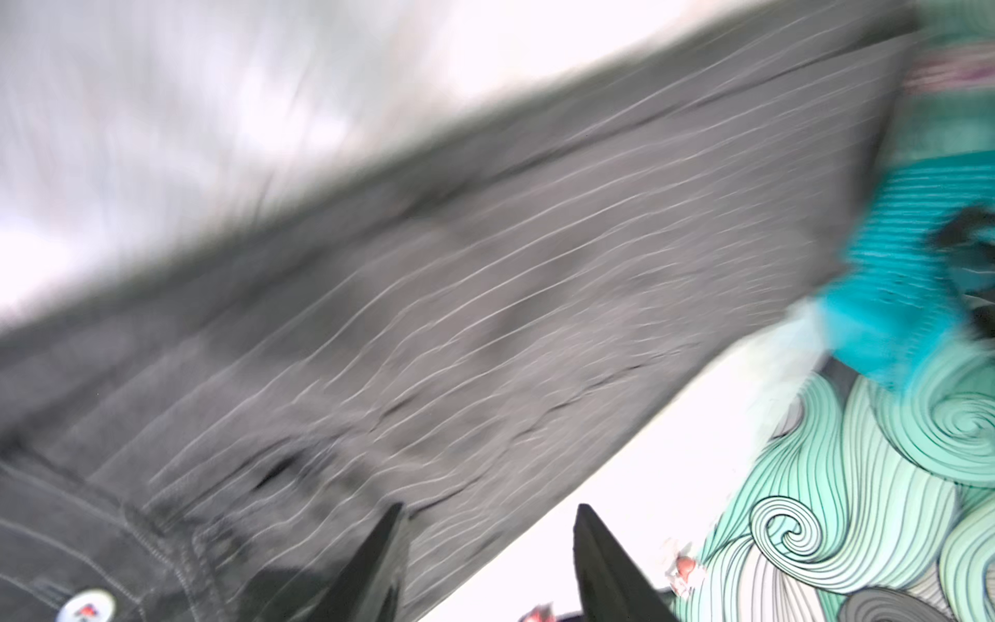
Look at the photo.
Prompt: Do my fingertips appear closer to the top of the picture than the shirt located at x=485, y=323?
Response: no

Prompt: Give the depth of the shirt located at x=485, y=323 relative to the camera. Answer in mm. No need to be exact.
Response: approx. 175 millimeters

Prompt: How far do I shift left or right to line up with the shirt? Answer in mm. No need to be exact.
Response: 1 millimeter to the left

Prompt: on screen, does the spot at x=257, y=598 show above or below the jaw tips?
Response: below

